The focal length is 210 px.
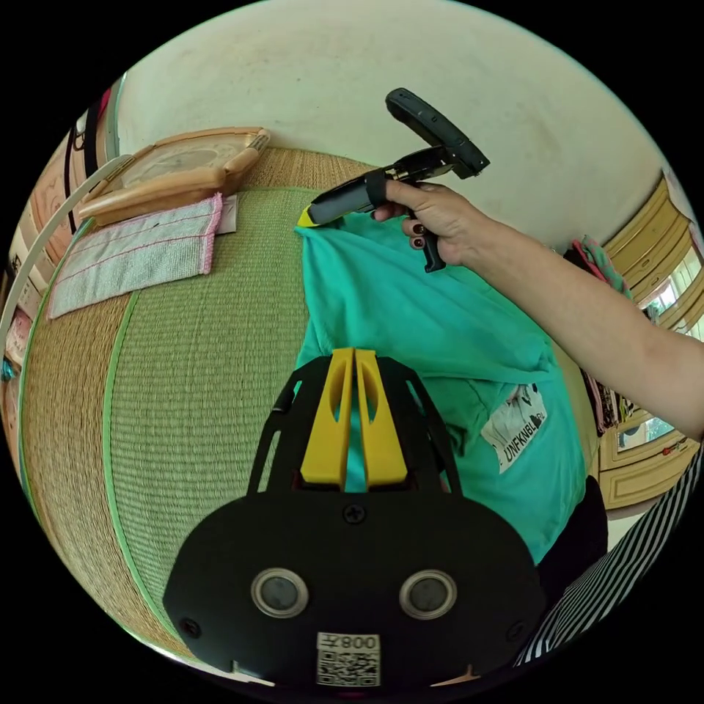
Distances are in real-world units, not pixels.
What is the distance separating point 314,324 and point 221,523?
0.196 meters

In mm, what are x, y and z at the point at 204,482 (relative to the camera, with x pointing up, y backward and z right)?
(-110, -136, -133)

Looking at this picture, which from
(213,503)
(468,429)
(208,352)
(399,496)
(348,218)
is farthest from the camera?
(348,218)

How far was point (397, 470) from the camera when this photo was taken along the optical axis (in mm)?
64

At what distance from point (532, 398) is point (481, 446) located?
0.690 feet

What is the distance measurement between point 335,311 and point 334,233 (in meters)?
0.137

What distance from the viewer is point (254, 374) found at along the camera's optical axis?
7.41 inches

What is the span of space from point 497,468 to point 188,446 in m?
0.364

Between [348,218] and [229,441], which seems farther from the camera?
[348,218]

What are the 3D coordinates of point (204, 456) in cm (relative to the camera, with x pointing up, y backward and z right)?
(-8.7, -14.5, -13.4)

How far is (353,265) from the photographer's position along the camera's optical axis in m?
0.261

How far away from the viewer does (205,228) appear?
0.205m

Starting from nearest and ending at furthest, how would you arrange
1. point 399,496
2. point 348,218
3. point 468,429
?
point 399,496, point 468,429, point 348,218

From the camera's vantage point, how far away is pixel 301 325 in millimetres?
224

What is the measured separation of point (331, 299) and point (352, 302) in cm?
2.4

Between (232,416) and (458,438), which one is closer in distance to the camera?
(232,416)

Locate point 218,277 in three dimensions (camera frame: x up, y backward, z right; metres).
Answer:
(0.100, -0.211, -0.165)

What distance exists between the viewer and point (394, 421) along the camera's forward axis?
0.264 feet

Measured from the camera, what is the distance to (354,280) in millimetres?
249

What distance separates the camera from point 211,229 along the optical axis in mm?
205

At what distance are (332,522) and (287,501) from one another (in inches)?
0.57

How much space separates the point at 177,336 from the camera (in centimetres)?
17.1

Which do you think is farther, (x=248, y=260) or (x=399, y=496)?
(x=248, y=260)
